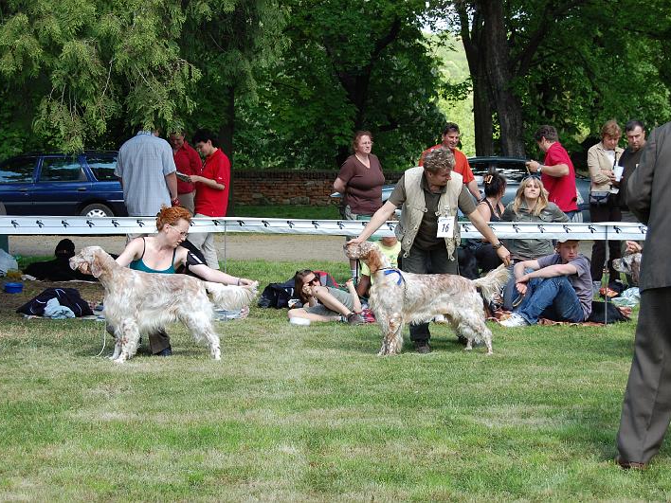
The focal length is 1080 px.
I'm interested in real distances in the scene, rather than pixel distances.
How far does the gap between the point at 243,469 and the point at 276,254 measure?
13431mm

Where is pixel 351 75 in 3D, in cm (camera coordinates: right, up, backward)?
(49, 551, -3360)

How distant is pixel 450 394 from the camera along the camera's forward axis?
24.8 feet

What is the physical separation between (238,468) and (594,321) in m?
6.77

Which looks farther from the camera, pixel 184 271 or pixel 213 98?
pixel 213 98

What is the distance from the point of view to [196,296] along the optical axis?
29.5 ft

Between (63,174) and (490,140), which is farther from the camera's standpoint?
(490,140)

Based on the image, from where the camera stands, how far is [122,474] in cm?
560

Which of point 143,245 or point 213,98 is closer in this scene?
point 143,245

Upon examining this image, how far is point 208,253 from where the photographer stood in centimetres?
1327

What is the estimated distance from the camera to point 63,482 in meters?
5.46

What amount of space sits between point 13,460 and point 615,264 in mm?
9176

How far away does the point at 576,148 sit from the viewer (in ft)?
109

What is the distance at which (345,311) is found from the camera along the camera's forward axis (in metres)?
11.7

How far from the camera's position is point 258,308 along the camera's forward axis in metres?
12.7

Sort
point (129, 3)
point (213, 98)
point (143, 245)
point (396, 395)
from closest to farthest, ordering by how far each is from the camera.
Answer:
point (396, 395)
point (143, 245)
point (129, 3)
point (213, 98)

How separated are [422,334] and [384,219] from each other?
1260mm

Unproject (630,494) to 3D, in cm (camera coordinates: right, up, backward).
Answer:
(145, -119, -529)

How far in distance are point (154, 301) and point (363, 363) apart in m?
1.81

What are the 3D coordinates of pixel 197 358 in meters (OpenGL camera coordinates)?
(-1.19, -0.92, -9.24)

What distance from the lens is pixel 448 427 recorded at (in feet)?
21.6

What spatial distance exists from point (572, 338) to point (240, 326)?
3416 millimetres

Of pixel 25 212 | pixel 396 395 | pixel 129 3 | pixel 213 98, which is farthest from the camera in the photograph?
pixel 213 98
